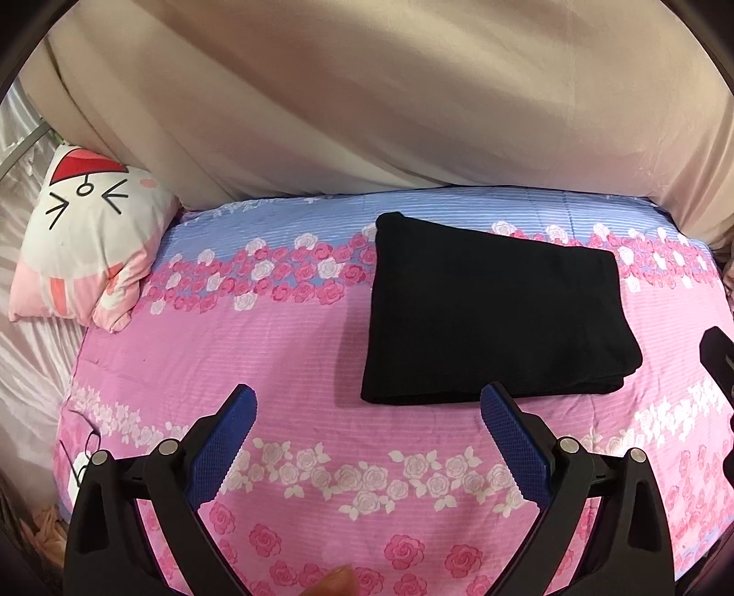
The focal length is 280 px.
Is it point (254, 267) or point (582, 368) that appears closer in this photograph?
point (582, 368)

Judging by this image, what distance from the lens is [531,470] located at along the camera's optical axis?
6.6 centimetres

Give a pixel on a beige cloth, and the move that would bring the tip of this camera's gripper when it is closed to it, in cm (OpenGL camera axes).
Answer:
[390, 101], offset (2.2, 25.4, -11.6)

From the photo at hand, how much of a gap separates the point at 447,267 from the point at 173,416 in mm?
382

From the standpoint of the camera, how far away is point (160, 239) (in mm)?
448

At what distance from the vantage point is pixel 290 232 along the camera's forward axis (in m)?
0.432

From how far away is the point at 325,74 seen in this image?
221mm

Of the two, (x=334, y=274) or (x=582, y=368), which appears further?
(x=334, y=274)

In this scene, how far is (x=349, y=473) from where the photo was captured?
23.7 cm

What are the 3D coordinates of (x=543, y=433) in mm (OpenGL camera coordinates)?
(56, -41, -73)

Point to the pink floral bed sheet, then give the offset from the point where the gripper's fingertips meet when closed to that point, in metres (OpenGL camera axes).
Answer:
(275, 366), offset (-0.108, -0.034, -0.179)

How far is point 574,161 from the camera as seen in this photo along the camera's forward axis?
0.276 m

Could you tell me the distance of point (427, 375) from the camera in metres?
0.243

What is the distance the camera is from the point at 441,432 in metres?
0.248

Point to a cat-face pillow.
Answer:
[87,242]

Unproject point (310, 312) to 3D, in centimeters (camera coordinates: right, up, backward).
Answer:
(-7.2, -0.7, -34.4)

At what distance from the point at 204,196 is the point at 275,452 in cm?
48.1

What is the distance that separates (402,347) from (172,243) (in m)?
0.523

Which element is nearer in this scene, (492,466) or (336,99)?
(492,466)

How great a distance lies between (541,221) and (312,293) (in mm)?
361
